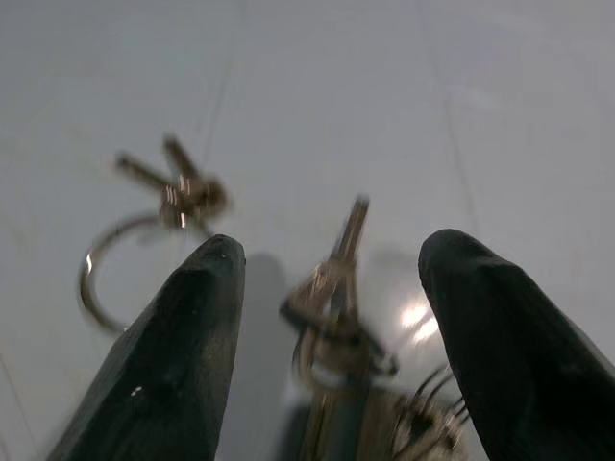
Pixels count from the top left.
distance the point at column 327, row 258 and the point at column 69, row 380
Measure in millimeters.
~79 mm
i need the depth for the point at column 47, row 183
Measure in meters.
~0.126 m
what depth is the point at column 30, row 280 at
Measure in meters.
~0.109 m
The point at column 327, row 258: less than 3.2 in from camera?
no
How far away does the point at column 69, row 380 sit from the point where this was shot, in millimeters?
~97 mm
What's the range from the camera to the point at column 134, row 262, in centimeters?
~11.7 cm
